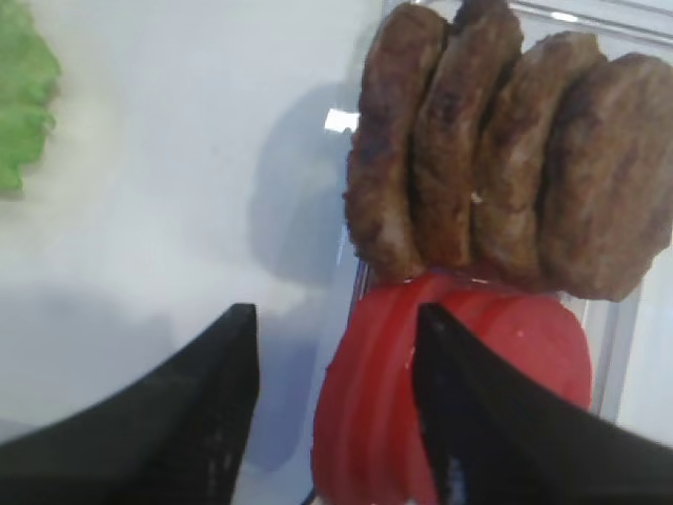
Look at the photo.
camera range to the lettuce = 194 millimeters
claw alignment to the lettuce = 115 millimeters to the left, then 56 millimeters up
